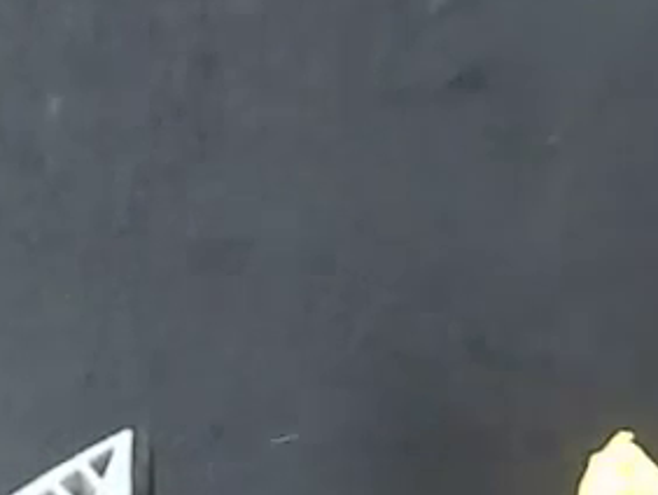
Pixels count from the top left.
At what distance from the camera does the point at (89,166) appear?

20.1 centimeters

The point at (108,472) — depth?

11.5 centimeters

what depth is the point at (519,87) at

21.1 centimeters

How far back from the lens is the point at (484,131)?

20.8 centimeters

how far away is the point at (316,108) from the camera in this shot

20.7 centimeters

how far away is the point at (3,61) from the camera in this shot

20.4 centimeters

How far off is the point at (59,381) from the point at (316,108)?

7.1 centimeters

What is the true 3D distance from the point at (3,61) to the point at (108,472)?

11.5 centimeters

